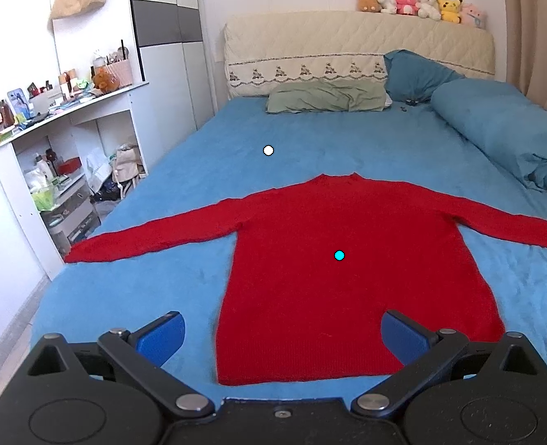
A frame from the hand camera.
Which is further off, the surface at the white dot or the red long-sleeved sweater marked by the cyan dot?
The surface at the white dot.
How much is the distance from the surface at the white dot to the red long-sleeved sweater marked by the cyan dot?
604 mm.
